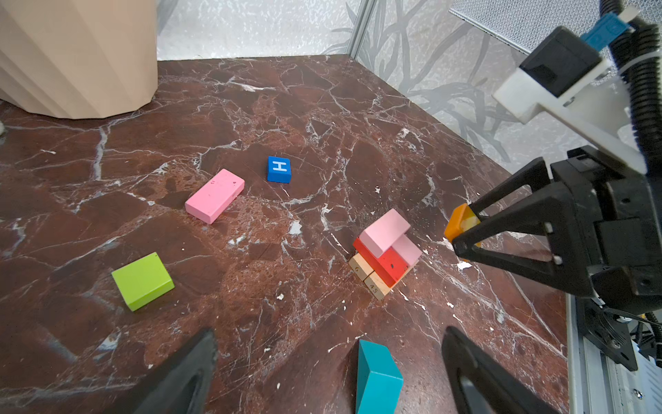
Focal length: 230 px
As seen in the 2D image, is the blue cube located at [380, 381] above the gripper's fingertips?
No
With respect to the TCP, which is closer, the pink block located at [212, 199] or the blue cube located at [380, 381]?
blue cube
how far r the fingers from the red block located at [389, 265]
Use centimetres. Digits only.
16.9
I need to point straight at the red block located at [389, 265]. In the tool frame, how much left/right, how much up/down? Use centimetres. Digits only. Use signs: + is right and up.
(6.7, -7.7)
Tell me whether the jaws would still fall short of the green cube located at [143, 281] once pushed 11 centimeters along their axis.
No
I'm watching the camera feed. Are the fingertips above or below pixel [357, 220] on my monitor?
Below
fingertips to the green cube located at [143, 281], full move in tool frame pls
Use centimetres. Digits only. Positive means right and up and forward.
(-14.4, -4.2, 7.8)
